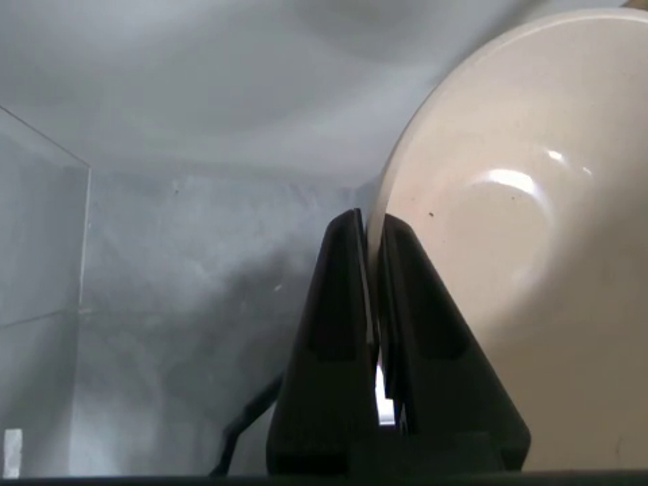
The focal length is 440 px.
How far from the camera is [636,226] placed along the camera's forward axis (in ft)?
0.55

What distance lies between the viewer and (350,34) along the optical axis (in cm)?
25.9

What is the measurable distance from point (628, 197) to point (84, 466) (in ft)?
2.75

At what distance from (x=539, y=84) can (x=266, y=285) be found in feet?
2.18

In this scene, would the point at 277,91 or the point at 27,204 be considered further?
the point at 27,204

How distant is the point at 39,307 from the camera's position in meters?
0.57

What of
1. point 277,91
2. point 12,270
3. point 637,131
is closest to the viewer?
point 637,131

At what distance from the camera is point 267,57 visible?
0.948ft

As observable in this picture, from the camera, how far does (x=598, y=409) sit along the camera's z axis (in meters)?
0.15

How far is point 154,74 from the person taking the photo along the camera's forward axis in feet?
1.04

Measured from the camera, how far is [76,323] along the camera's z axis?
2.300 feet

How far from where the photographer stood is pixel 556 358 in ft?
0.55

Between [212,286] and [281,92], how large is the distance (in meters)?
0.48

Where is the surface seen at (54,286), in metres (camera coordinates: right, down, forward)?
(-0.373, 0.061, 0.614)

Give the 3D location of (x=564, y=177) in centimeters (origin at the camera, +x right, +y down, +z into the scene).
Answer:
(9.7, -2.7, 17.3)

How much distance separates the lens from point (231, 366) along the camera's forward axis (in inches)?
30.22

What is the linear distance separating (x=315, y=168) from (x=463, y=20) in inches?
13.95

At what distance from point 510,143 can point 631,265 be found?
6.9cm

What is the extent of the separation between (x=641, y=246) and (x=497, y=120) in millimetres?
78

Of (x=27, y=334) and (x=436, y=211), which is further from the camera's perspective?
(x=27, y=334)

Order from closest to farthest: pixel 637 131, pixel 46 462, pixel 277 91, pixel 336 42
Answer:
pixel 637 131 < pixel 336 42 < pixel 277 91 < pixel 46 462

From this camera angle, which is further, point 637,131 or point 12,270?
point 12,270

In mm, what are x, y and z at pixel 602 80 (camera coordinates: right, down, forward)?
(96, -56, 146)
